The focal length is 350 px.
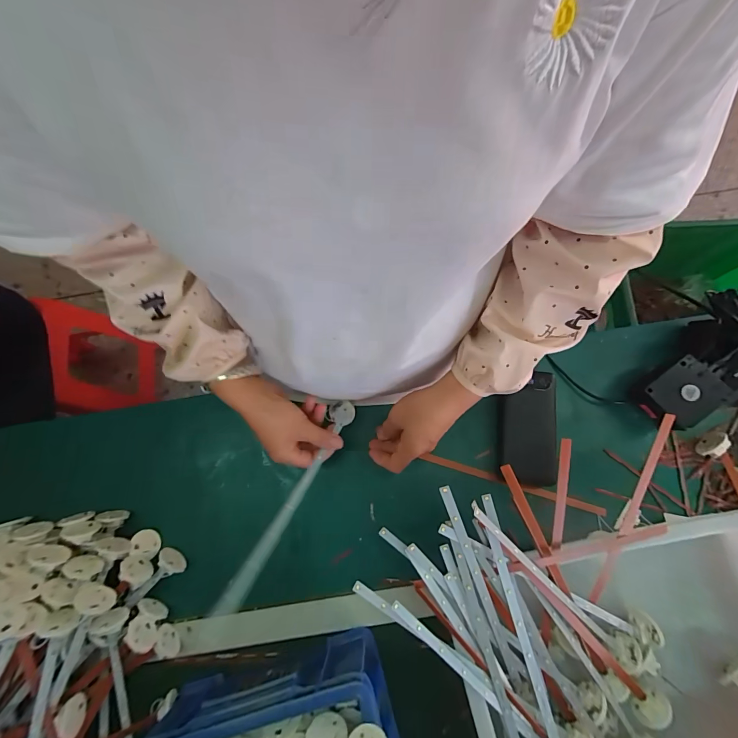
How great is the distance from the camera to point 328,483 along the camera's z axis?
1.648ft

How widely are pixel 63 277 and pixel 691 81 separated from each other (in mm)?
1977

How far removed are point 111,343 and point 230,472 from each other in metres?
1.218

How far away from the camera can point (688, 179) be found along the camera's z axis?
241mm

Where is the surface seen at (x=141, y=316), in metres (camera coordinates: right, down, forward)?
(-0.221, -0.051, 0.340)

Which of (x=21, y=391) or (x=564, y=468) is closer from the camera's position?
(x=564, y=468)

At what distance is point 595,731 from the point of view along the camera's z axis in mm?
368

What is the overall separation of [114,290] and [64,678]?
1.461ft

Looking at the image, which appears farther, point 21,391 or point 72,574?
point 21,391

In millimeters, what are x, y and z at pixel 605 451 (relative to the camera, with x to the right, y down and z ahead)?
(334, 117, 494)

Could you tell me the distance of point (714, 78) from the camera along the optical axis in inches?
7.12

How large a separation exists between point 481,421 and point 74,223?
0.488 meters

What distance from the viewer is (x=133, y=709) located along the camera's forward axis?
1.383 ft

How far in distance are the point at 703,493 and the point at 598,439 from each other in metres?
0.147

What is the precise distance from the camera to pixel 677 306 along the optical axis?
1295 mm

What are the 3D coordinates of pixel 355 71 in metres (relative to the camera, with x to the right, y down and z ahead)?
(-0.006, -0.120, 0.141)

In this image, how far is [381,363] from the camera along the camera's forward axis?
324mm

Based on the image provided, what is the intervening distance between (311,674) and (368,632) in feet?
0.260

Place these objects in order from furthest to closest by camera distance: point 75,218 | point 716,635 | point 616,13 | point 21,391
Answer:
1. point 21,391
2. point 716,635
3. point 75,218
4. point 616,13

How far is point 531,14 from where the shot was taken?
0.432ft

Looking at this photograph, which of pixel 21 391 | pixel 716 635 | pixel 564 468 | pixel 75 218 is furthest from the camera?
pixel 21 391

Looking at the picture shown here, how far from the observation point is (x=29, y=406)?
31.87 inches
